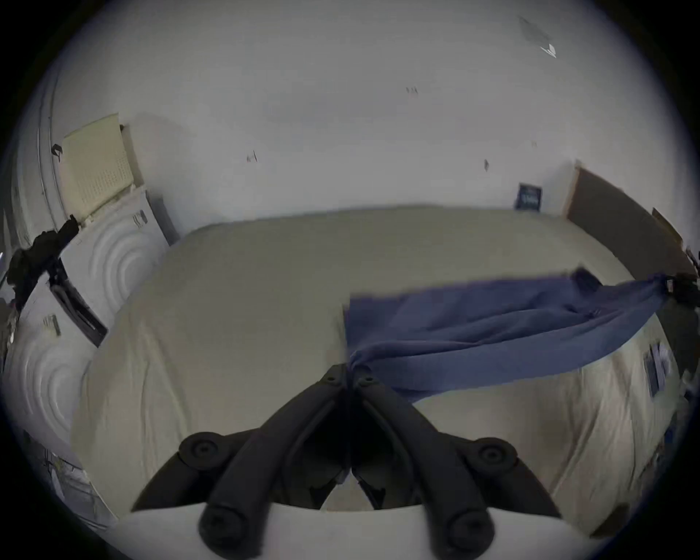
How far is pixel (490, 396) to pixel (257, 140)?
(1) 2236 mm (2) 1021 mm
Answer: (2) 1021 mm
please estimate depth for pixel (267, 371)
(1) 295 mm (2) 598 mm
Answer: (1) 295 mm
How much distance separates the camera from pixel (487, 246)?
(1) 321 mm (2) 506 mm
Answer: (2) 506 mm
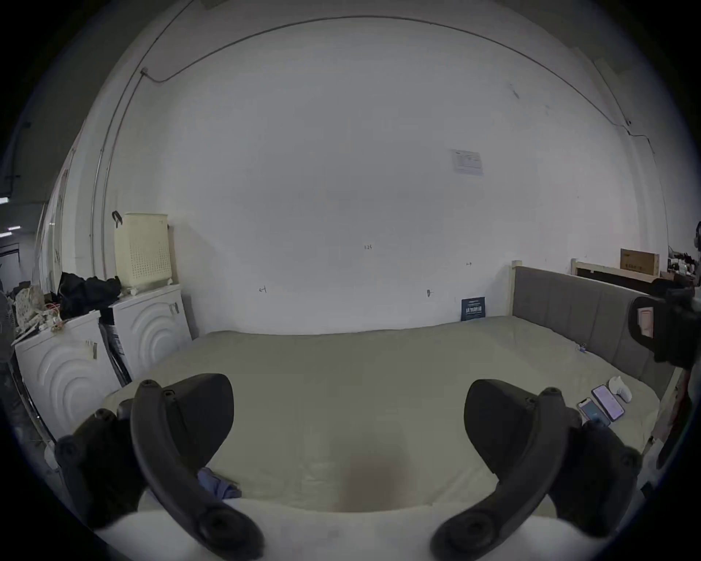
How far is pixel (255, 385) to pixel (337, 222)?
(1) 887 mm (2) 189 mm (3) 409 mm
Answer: (1) 887 mm
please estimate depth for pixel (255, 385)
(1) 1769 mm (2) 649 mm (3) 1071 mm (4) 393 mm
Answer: (2) 649 mm
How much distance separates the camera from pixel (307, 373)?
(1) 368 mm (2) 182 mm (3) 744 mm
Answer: (3) 744 mm
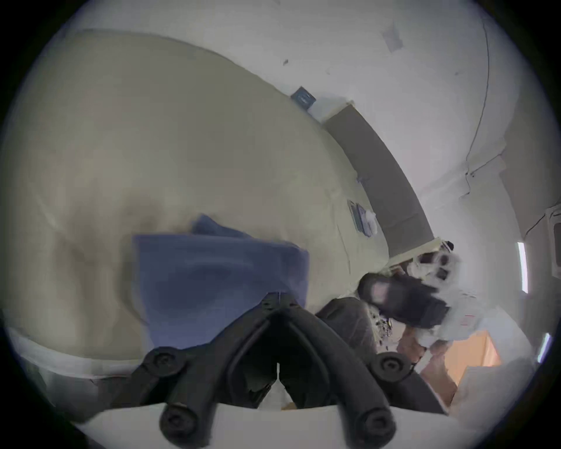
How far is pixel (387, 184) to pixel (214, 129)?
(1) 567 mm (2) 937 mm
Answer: (2) 937 mm
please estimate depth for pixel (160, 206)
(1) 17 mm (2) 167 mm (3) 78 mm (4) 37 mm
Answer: (2) 167 mm
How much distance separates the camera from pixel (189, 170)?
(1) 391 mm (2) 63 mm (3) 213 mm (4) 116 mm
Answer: (3) 213 mm
